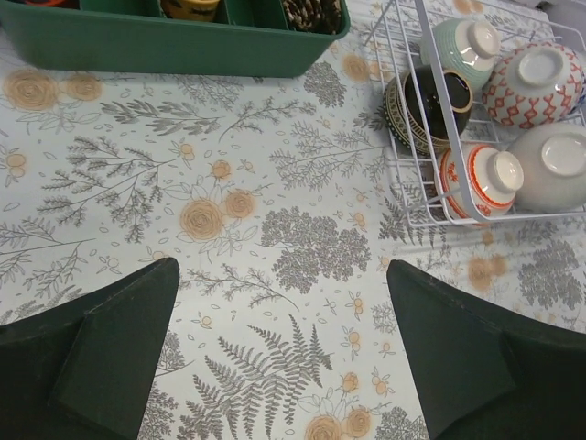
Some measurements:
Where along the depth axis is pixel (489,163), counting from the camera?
41.4 centimeters
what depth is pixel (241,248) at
34.9 centimeters
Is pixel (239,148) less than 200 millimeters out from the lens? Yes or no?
no
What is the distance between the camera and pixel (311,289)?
36.9 centimeters
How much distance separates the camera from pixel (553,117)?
46.3 centimeters
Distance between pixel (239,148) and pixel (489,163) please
28.8 centimeters
